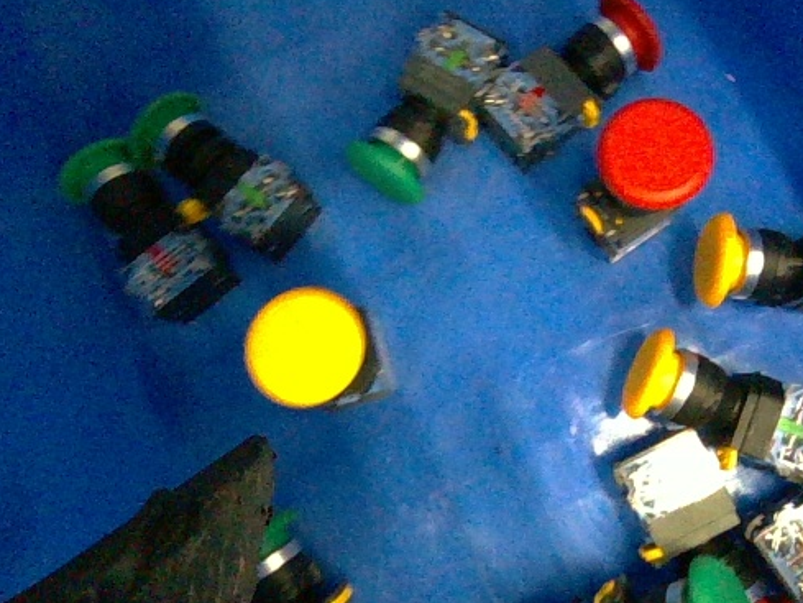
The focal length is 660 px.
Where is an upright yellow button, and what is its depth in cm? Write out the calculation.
Position in the image: (306, 345)
Edges: (271, 398), (339, 296)
Size in the image = √((339 − 271)² + (398 − 296)²) = 123 px
Physical size ≈ 3.8 cm
Depth = focal length × physical size ÷ size in the image = 660 × 3.8 ÷ 123 = 20.4 cm
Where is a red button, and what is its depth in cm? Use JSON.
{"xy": [656, 153], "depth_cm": 22.2}
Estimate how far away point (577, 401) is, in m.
0.27
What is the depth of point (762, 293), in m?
0.25
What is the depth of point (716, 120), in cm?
28.4
